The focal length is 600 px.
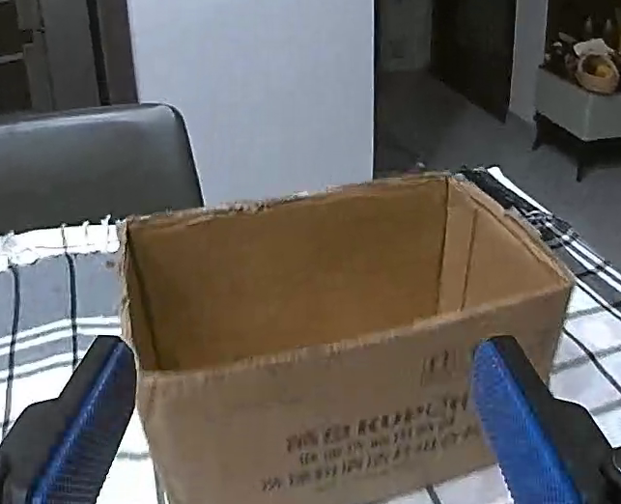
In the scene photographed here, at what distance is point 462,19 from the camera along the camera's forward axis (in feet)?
10.210

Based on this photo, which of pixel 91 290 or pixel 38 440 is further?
pixel 91 290

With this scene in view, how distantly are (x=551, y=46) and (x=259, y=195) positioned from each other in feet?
5.401

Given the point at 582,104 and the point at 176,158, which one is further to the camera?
the point at 582,104

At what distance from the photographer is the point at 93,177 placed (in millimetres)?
697

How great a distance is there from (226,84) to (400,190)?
1.095 meters

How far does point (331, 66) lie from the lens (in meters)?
1.444

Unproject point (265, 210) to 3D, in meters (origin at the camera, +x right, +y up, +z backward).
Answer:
(-0.030, 0.027, -0.385)

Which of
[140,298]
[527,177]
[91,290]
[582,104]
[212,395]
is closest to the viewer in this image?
[212,395]

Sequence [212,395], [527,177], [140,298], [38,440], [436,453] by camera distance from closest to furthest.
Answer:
[38,440], [212,395], [436,453], [140,298], [527,177]

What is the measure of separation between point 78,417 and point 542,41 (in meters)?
2.762

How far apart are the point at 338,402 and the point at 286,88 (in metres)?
1.261

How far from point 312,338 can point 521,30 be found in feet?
8.560

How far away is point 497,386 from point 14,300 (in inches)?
21.84

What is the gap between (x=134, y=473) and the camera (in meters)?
0.381

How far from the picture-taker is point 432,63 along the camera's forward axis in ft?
11.756

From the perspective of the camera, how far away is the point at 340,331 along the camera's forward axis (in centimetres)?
46.0

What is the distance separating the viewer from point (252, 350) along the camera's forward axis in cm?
44.7

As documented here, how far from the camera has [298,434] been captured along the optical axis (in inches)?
11.54

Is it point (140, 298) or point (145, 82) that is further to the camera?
point (145, 82)

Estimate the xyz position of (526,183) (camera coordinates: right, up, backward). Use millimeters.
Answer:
(885, 265, -2305)

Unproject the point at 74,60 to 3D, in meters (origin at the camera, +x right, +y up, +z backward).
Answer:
(-0.615, 0.488, -1.399)

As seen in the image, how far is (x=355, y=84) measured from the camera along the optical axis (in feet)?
4.887
